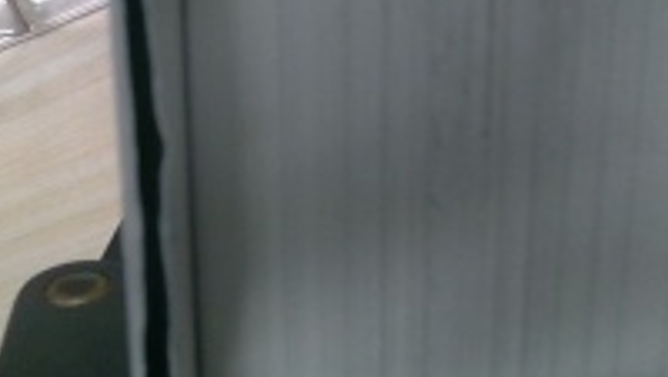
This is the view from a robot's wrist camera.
Please tell me the depth of the point at (71,171) as seen from the camera.
Answer: roughly 26.7 centimeters
depth of the point at (81,371)
Answer: roughly 6.8 centimeters
Quick sanity check: the point at (382,175) more than 8.7 centimeters out from the camera? Write 1 for yes and 0 for no.
Answer: 0
If I'm looking through this camera, how far away is the point at (225,261)?
Answer: roughly 5.6 centimeters
Measure the point at (71,171) to the point at (81,371), straight line.
Answer: roughly 21.3 centimeters
Is the point at (469,315) more than 4 centimeters from where the picture was taken? Write 1 for yes and 0 for no.
Answer: 1
Under 3 centimeters from the camera, the point at (485,315)? Write 1 for yes and 0 for no.
Answer: 0
